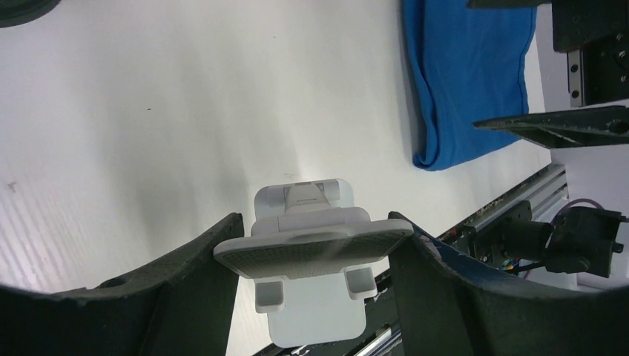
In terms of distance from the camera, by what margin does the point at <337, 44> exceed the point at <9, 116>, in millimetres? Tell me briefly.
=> It's 147 mm farther away.
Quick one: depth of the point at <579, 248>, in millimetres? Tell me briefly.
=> About 418 mm from the camera.
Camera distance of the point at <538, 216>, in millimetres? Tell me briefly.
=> Estimated at 624 mm.
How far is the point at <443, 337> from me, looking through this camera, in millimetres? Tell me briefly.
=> Estimated at 79 mm.
